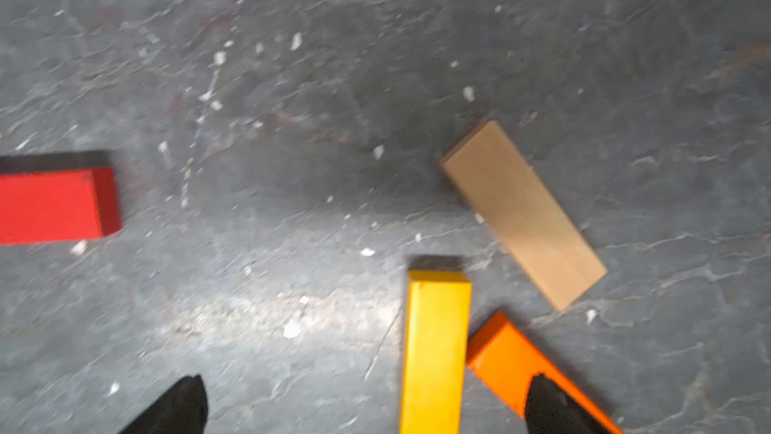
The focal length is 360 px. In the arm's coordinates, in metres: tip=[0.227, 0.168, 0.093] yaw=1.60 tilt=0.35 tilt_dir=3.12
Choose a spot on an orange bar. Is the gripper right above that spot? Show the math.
Orange bar: at (507, 360)
Where the gripper would land: (375, 274)
Offset right in the image ~ 0.066 m
Offset up in the image ~ -0.038 m
Image right, in the arm's axes = (cos(yaw), sin(yaw)) = (cos(1.60), sin(1.60)) = (-0.029, 1.000)
Image up, in the arm's axes = (-sin(yaw), cos(yaw)) = (-1.000, -0.029)
Move = offset right * image right + offset up * image up = 0.066 * (-0.029, 1.000) + (-0.038) * (-1.000, -0.029) = (0.036, 0.067) m
Target = tip + move = (0.227, 0.168) + (0.036, 0.067) = (0.263, 0.235) m
Distance to move = sqrt(0.036**2 + 0.067**2) = 0.076 m
Lined up (within 0.02 m)? 0.076 >= 0.02, so no
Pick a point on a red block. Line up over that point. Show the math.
Red block: at (46, 206)
Where the gripper would land: (375, 274)
Offset right in the image ~ -0.148 m
Offset up in the image ~ 0.035 m
Image right, in the arm's axes = (cos(yaw), sin(yaw)) = (cos(1.60), sin(1.60)) = (-0.029, 1.000)
Image up, in the arm's axes = (-sin(yaw), cos(yaw)) = (-1.000, -0.029)
Move = offset right * image right + offset up * image up = -0.148 * (-0.029, 1.000) + 0.035 * (-1.000, -0.029) = (-0.031, -0.149) m
Target = tip + move = (0.227, 0.168) + (-0.031, -0.149) = (0.196, 0.019) m
Distance to move = sqrt((-0.031)**2 + (-0.149)**2) = 0.152 m
Lined up to begin with (within 0.02 m)? 0.152 >= 0.02, so no
